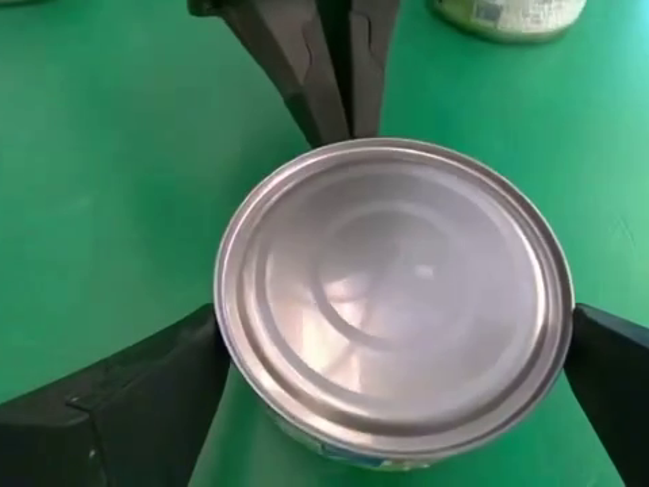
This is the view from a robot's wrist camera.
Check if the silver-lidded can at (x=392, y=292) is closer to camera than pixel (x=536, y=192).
yes

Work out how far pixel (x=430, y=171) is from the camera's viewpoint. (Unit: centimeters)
Looks like 11.1 cm.

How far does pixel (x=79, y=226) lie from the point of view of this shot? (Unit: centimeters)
Somewhere near 16.2 cm.

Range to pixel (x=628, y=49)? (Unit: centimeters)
The camera is 22.0 cm from pixel (x=628, y=49).

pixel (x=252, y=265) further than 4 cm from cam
yes

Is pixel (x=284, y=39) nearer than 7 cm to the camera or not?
no

